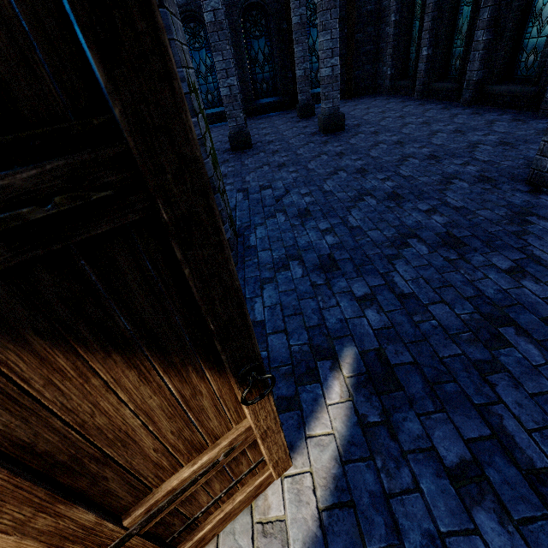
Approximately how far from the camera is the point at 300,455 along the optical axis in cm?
173

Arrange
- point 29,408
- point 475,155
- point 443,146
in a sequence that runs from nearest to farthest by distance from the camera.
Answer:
point 29,408, point 475,155, point 443,146

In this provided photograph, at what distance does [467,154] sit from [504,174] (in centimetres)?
124

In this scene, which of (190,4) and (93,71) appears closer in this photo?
(93,71)

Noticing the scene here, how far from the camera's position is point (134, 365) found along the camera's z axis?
2.56ft

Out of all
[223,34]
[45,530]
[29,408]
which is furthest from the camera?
[223,34]

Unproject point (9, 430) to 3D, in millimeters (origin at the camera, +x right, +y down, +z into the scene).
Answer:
(-630, 373, 653)

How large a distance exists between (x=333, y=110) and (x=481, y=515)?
9.68 m

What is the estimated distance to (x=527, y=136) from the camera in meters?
5.80

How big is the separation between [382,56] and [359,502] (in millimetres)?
17968

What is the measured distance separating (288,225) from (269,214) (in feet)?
1.97

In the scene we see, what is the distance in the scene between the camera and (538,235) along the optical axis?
3.11 metres

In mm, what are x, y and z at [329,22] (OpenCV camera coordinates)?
(1494, -6797, 7410)

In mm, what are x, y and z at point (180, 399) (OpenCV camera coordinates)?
(-322, 431, 942)

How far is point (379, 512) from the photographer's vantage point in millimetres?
1465

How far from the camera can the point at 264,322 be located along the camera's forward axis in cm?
270

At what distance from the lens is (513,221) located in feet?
11.2

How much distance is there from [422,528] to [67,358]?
1.81 meters

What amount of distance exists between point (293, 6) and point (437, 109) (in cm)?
648

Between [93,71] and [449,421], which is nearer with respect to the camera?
[93,71]

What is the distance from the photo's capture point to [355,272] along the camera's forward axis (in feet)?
10.1

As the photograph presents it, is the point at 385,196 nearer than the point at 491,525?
No

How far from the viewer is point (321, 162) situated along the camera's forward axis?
21.6 ft
